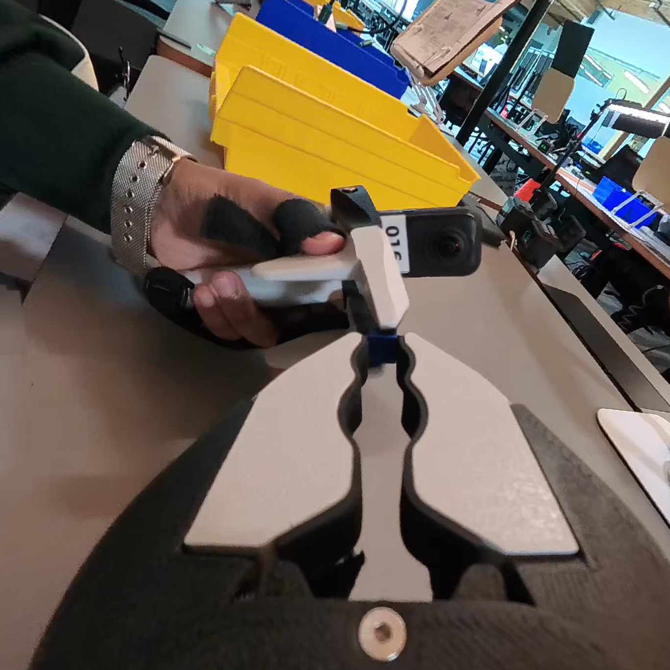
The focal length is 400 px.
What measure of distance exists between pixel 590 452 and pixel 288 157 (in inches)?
16.61

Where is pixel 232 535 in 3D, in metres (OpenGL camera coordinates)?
(-0.016, -0.034, -0.066)

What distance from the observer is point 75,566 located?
15.9 cm

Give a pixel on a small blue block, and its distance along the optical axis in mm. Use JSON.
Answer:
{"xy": [382, 347], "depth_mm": 140}

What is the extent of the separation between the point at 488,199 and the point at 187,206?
0.77 metres

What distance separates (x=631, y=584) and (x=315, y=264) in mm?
145

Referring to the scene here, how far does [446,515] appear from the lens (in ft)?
0.22

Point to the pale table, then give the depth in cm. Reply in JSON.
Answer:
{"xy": [499, 337], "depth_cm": 43.0}

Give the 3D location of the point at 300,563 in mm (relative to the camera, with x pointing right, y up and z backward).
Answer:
(-5, -40, -67)

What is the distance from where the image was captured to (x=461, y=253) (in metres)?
0.26

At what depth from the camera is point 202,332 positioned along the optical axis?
247mm

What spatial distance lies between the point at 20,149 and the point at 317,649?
0.928 ft

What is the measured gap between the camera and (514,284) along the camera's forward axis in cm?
56.5

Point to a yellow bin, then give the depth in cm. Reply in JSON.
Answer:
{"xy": [336, 139], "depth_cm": 42.2}

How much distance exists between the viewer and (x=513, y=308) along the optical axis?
1.659 feet

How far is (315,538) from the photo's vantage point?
6.7cm

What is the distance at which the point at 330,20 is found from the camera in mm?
854
